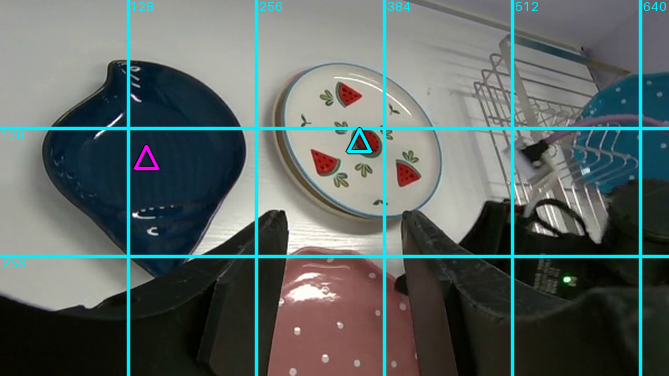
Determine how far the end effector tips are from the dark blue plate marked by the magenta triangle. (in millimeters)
294
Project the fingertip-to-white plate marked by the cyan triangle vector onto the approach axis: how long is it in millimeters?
264
